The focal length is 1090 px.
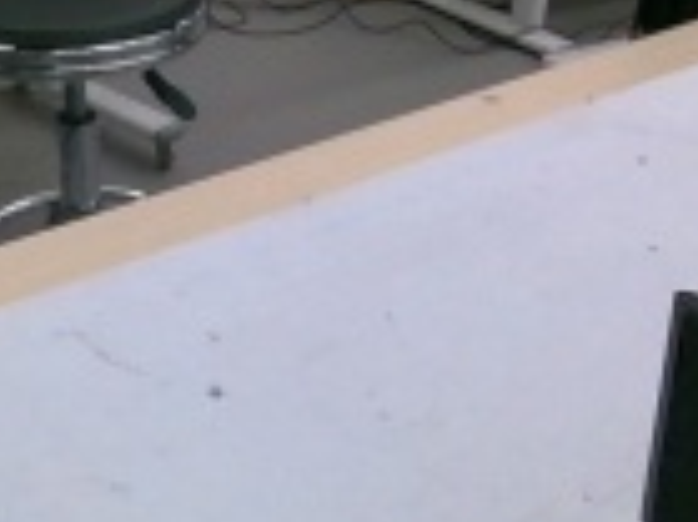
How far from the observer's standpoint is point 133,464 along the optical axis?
0.35m

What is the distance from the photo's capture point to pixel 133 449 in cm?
35.7

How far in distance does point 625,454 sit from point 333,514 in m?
0.10

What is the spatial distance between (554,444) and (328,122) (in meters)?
1.77

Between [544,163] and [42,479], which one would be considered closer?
[42,479]

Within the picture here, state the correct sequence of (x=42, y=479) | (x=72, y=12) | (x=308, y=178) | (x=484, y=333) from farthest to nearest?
(x=72, y=12), (x=308, y=178), (x=484, y=333), (x=42, y=479)

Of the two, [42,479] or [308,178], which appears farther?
[308,178]

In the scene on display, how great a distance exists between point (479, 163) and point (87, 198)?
904 mm

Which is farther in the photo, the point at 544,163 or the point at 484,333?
the point at 544,163

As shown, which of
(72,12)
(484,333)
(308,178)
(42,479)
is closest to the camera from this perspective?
(42,479)

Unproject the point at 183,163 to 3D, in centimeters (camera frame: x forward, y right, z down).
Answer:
(194.2, -30.1, -17.5)

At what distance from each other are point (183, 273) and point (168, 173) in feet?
4.85

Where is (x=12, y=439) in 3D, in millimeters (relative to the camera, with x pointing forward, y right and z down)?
(356, -114, 60)

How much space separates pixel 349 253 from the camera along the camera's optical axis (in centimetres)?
47.5

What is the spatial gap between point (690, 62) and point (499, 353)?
1.224ft

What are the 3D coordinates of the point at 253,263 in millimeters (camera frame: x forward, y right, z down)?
(464, -42, 1)

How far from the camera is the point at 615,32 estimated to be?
8.562 ft

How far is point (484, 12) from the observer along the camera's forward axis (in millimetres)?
2613

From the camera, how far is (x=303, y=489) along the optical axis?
348mm

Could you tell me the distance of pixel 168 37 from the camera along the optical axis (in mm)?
1175

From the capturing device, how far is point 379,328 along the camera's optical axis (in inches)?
16.86

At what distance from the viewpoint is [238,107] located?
2157 mm

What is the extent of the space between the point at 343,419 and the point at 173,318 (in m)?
0.09
